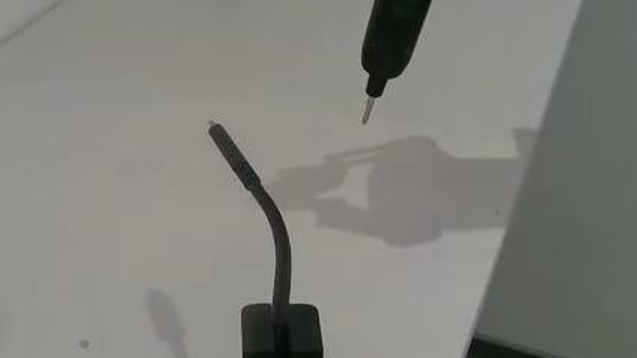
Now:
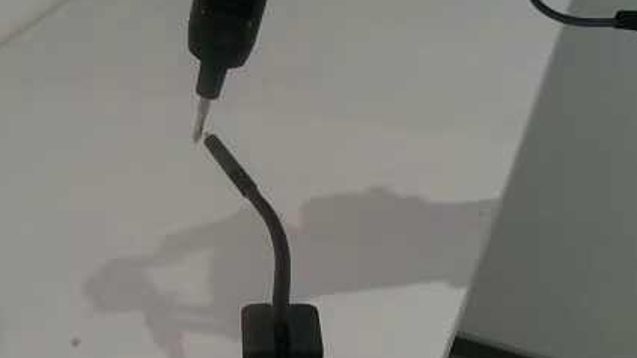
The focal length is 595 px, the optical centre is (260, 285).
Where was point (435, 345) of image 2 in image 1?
[454, 347]
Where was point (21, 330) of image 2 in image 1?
[26, 330]
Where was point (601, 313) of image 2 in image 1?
[608, 311]
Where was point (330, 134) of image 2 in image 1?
[340, 130]
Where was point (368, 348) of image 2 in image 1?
[379, 351]
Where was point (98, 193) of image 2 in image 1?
[103, 189]
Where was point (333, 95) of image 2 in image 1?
[342, 90]
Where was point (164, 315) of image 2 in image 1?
[172, 315]
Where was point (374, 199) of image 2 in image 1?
[385, 197]
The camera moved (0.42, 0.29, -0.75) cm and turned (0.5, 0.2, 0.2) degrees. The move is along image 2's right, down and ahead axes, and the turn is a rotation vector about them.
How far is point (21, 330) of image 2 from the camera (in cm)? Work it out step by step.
In image 1: (26, 330)
Lens distortion: small
Corrected for the turn = (26, 330) rotated by (-0.5, -0.2, -0.2) degrees = (24, 336)
Parallax in y = 336 - 330 = 6 px, too small to triangulate
Depth by eye ≈ 32.2 cm
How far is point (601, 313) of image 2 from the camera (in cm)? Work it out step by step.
In image 1: (608, 311)
Lens distortion: small
Corrected for the turn = (608, 311) rotated by (-0.5, -0.2, -0.2) degrees = (605, 315)
Parallax in x = 605 - 601 = 4 px, too small to triangulate
Depth by eye ≈ 98.7 cm
